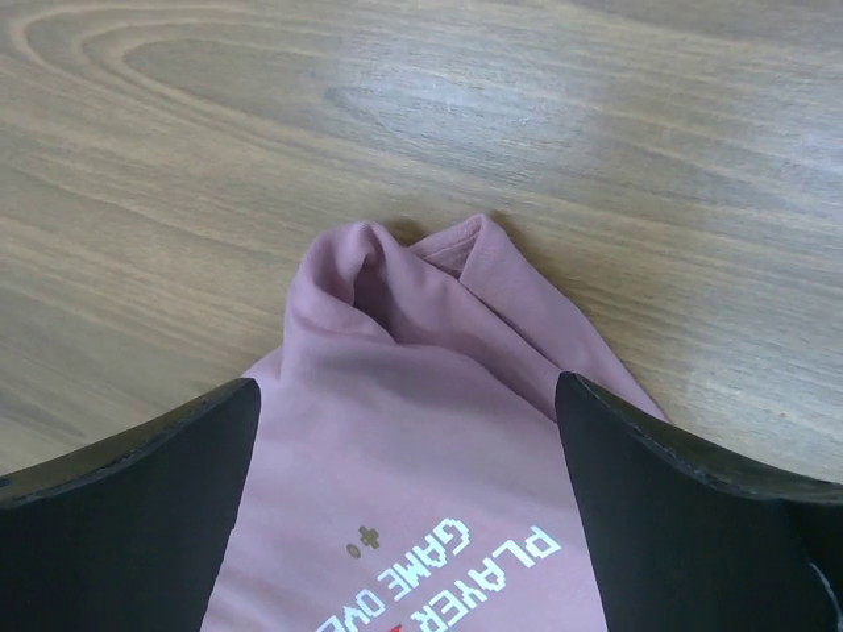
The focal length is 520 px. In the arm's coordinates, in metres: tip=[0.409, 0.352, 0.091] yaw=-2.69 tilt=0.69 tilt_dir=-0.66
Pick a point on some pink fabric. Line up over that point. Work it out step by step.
Pink fabric: pixel (408, 428)
Going straight down, the gripper lands at: (447, 347)
Gap right in the image ~ -0.011 m
Gap up in the image ~ -0.030 m
Image right, in the arm's axes = (cos(yaw), sin(yaw)) = (cos(-2.69), sin(-2.69)) = (-0.900, -0.436)
Image up, in the arm's axes = (-sin(yaw), cos(yaw)) = (0.436, -0.900)
Move = gap right * image right + gap up * image up = -0.011 * (-0.900, -0.436) + (-0.030) * (0.436, -0.900) = (-0.003, 0.032) m
New position = tip + move = (0.409, 0.352) + (-0.003, 0.032) = (0.406, 0.384) m
Distance to move = sqrt((-0.003)**2 + 0.032**2) = 0.032 m
Already lined up (within 0.02 m)? 0.032 >= 0.02, so no
